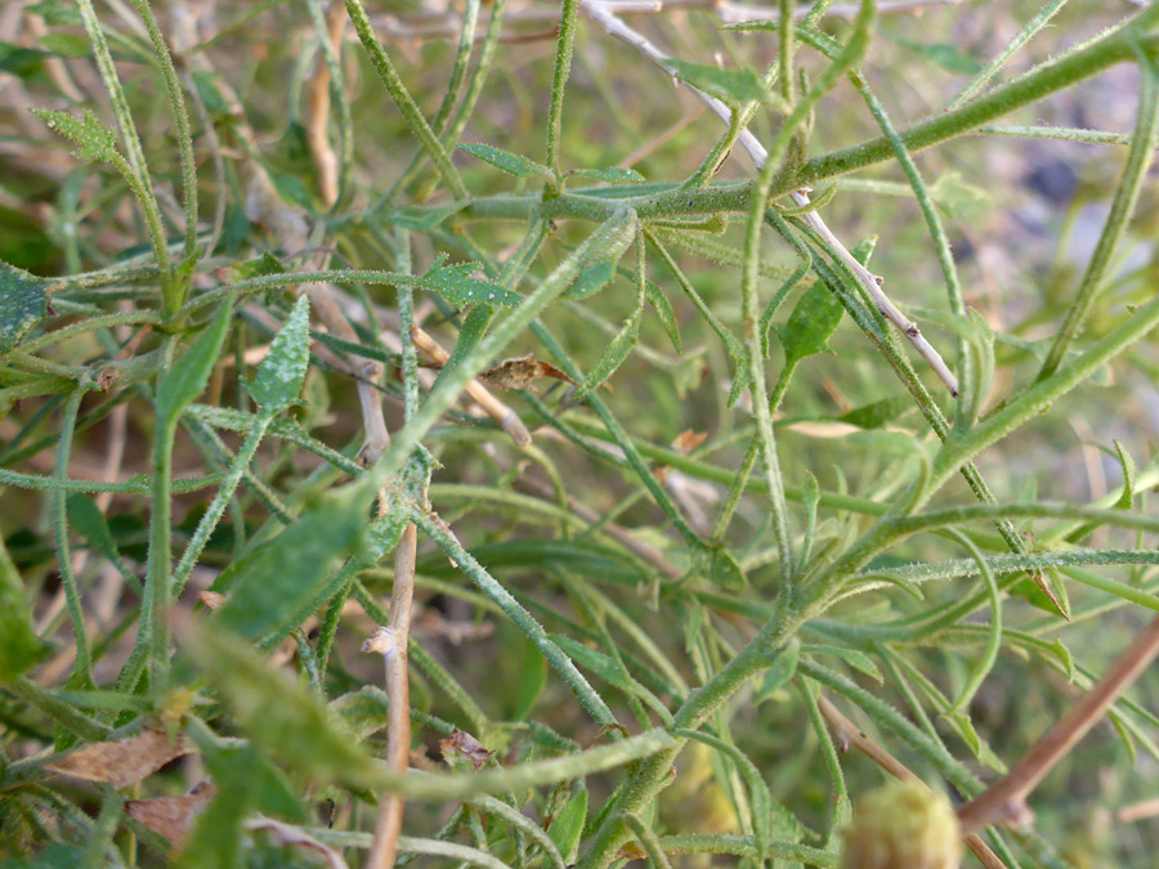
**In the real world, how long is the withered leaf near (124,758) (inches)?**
1.1 inches

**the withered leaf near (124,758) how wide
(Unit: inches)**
0.3 inches

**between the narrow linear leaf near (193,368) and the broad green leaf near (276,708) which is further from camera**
The narrow linear leaf

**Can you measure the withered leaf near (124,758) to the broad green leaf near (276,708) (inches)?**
3.1 inches

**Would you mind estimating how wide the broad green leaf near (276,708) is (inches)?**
0.4 inches

